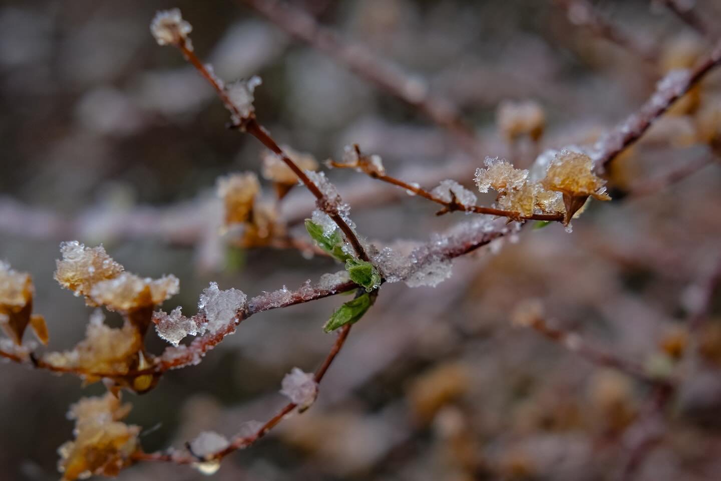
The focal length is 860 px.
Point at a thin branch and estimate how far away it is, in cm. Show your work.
Position in the image: (447, 203)
Endpoints: (329, 162), (562, 218)
Span in the image = sqrt((562 - 329)**2 + (218 - 162)**2) = 240 px
Real span ~ 2.2 cm
Depth = focal length * real span / span in the image = 860 * 2.2 / 240 = 7.9 cm
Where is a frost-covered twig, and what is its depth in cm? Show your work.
Position in the image: (252, 125)
Endpoints: (159, 14), (367, 259)
Span in the image = sqrt((367 - 159)**2 + (259 - 14)**2) = 321 px
Real span ~ 2.9 cm
Depth = focal length * real span / span in the image = 860 * 2.9 / 321 = 7.8 cm
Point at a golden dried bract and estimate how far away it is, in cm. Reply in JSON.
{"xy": [101, 349], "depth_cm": 7.9}
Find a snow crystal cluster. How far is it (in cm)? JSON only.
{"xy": [206, 305], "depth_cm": 8.1}
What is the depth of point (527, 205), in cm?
7.8
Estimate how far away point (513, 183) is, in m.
0.078
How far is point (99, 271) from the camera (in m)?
0.080
